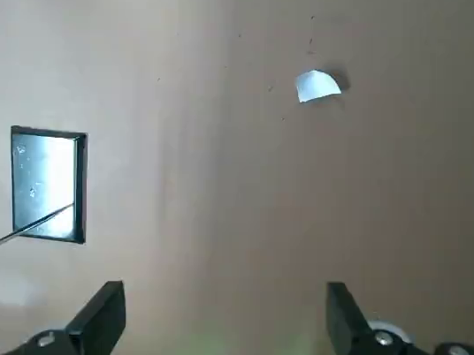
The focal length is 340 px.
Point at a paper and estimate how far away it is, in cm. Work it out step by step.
Location: (315, 84)
Endpoints: (297, 88), (334, 80)
Apparent size = sqrt((334 - 297)**2 + (88 - 80)**2) = 38 px
Actual size ~ 6.0 cm
Distance = focal length * actual size / apparent size = 340 * 6.0 / 38 = 53.7 cm
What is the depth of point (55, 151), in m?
0.601
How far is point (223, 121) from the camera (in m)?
0.594
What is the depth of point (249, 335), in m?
0.666
